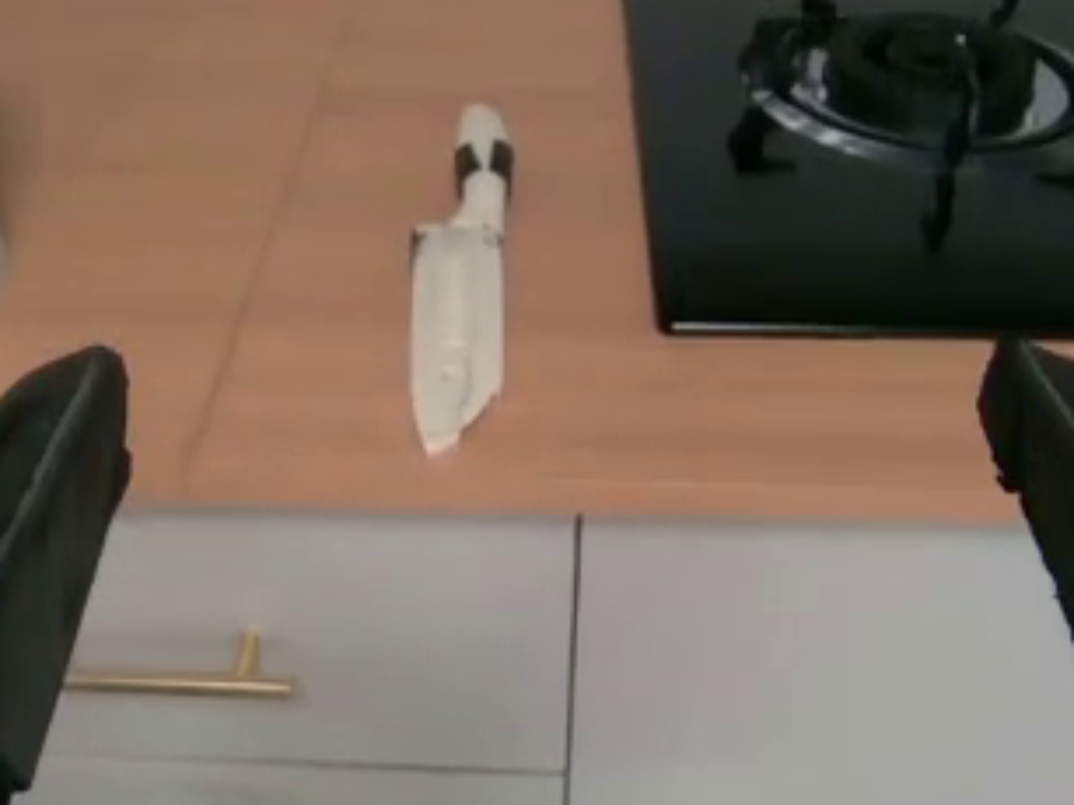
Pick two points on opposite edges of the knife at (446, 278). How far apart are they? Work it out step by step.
Actual span ≈ 4.0 cm
Opposite edges: (415, 277), (503, 282)
Span in pixels = √((503 − 415)² + (282 − 277)²) = 88 px
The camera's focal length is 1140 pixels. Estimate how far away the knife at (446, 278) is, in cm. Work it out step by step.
Depth = focal length × actual span ÷ span in pixels = 1140 × 4.0 ÷ 88 = 51.8 cm
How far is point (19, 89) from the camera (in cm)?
70.9
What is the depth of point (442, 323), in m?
0.493
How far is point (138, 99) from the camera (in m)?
0.694
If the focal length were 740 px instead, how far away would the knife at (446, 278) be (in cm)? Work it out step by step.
Depth = focal length × actual span ÷ span in pixels = 740 × 4.0 ÷ 88 = 33.6 cm
